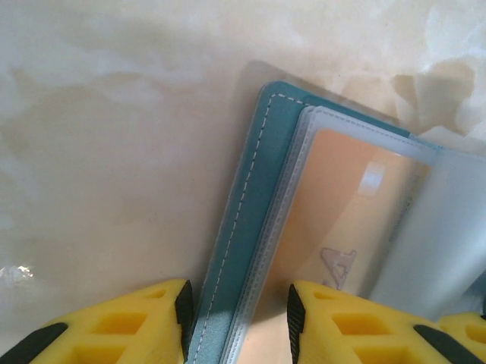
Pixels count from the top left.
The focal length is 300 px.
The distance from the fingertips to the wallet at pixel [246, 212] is 1.1in.
